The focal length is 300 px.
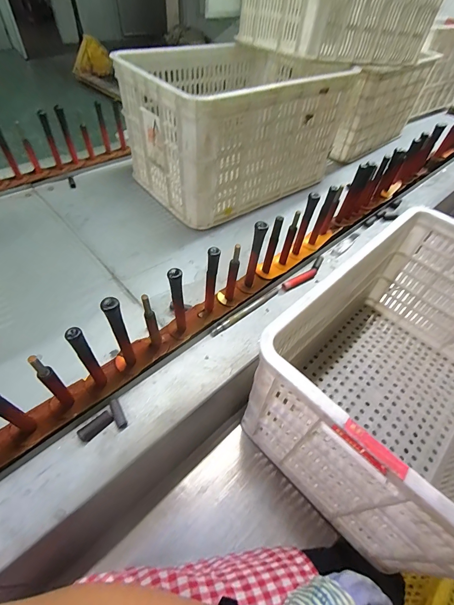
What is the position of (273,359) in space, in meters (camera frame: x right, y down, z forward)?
(0.059, 0.072, 0.379)

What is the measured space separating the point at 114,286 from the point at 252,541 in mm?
525

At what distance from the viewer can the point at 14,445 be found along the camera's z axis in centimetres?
38.5

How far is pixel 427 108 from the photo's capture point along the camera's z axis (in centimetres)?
149.0

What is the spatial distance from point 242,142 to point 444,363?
0.734 metres

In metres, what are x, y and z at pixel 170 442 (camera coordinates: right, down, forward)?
(-0.104, 0.257, 0.547)

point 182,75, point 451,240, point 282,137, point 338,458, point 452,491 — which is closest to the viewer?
point 338,458

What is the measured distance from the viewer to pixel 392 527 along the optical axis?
0.393 meters

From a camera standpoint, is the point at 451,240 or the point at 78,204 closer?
the point at 451,240

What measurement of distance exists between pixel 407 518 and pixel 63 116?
42.79 inches

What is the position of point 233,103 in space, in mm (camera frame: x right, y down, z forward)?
(12, -379, 566)

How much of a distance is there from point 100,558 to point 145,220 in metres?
0.689

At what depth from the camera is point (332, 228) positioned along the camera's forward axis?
0.743 m

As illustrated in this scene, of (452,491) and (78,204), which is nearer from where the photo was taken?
(452,491)

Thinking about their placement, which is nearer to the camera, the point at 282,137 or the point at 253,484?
the point at 253,484

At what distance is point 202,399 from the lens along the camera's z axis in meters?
0.466

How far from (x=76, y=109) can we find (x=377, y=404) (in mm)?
1056

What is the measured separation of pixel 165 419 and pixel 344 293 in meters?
0.399

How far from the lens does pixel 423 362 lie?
2.456ft

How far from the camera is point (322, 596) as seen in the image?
1.157 ft

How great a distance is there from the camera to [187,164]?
2.085ft

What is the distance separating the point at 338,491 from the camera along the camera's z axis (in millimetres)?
451

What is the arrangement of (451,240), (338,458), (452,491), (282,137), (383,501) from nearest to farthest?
(383,501) < (338,458) < (452,491) < (451,240) < (282,137)
